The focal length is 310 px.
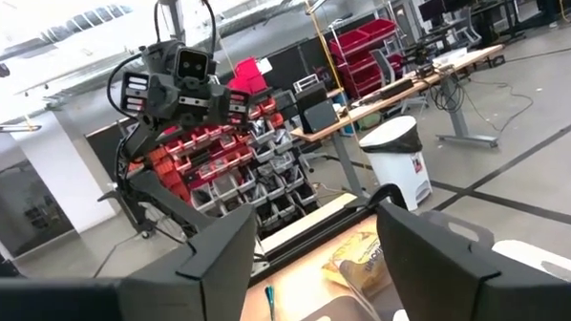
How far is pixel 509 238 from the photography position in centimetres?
164.0

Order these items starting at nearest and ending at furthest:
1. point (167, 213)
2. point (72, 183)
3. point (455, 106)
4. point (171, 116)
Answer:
1. point (171, 116)
2. point (167, 213)
3. point (455, 106)
4. point (72, 183)

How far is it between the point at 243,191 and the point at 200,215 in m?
1.627

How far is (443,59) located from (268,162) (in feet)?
6.229

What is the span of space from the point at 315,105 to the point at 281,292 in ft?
6.202

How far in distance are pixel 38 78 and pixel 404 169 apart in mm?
4730

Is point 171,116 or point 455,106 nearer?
point 171,116

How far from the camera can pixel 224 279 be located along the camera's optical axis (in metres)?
0.072

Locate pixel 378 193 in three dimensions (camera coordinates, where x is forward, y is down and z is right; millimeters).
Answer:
(762, 82, 230)

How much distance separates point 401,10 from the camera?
5026 millimetres

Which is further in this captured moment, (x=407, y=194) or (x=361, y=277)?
(x=407, y=194)

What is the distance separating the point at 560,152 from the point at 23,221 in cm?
649.0

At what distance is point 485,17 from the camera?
188.26 inches

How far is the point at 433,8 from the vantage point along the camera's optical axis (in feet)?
15.447

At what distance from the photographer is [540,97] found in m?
3.133

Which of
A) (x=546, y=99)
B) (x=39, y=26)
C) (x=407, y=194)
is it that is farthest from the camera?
(x=39, y=26)

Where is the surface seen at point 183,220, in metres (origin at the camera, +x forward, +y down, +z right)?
(0.692, 0.134, -0.229)

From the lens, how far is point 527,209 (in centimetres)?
178.4

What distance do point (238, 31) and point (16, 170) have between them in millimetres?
3935

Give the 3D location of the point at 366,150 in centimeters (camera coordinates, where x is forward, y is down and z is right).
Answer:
(226.8, -7.3, 59.1)

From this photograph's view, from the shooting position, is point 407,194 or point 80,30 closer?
point 407,194

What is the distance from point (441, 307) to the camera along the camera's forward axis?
0.230ft

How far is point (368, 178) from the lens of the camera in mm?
3088
